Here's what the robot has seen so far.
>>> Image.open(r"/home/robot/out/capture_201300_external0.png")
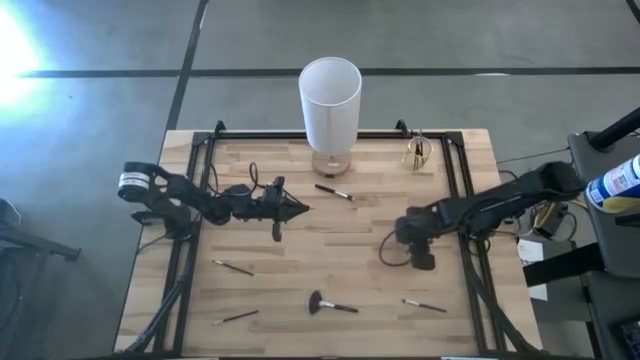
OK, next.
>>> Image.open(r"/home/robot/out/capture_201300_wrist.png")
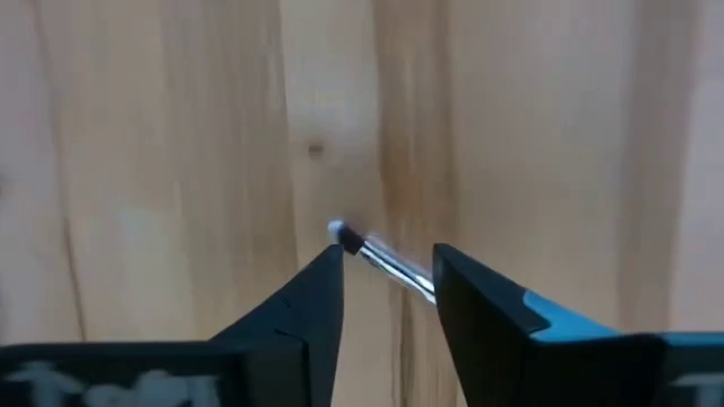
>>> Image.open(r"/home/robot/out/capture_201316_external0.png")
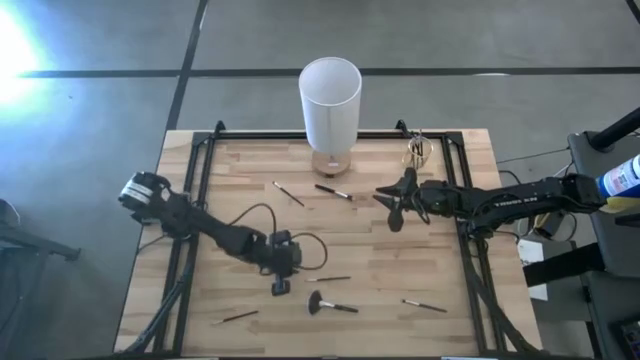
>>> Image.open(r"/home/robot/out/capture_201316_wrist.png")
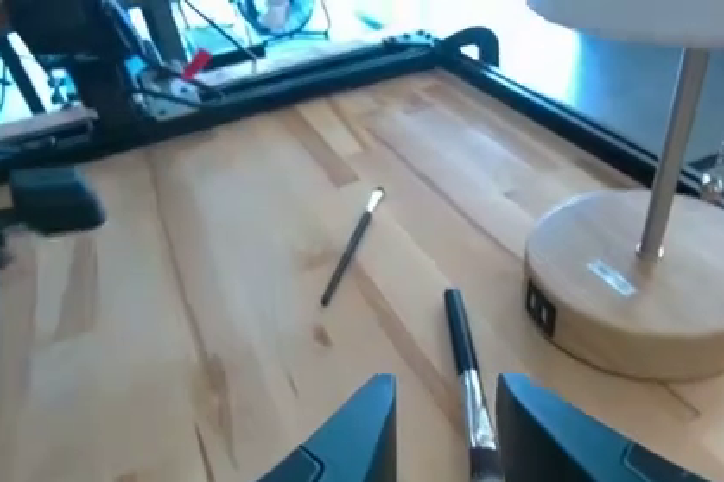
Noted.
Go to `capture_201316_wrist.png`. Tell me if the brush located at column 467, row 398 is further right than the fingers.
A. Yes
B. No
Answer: A
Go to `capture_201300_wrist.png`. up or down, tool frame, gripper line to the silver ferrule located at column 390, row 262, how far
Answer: 0.1 cm down.
